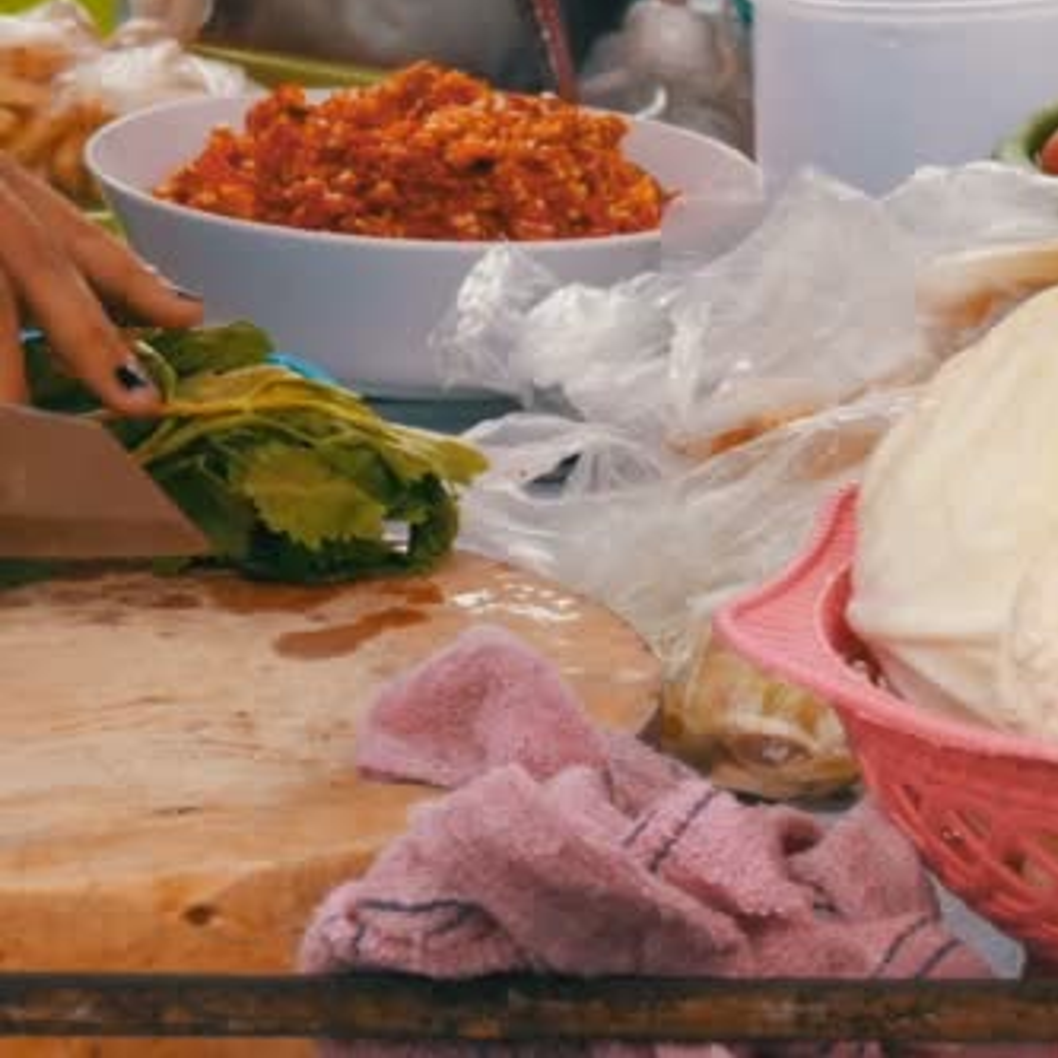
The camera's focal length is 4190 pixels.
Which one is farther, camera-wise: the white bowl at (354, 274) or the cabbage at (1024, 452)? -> Probably the white bowl.
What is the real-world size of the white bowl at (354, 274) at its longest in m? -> That's around 0.23 meters.
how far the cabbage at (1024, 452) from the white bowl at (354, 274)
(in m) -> Around 0.59 meters, point to point.
